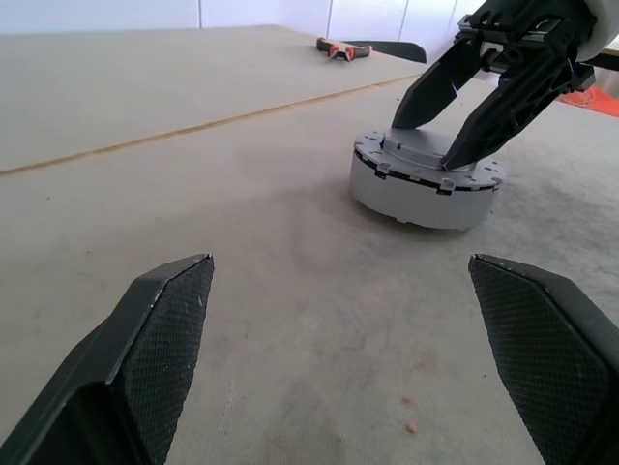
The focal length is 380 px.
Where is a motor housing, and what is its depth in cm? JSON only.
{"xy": [416, 199], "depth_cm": 21.6}
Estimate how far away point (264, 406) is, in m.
0.132
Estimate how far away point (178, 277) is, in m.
0.078
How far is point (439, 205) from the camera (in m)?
0.214
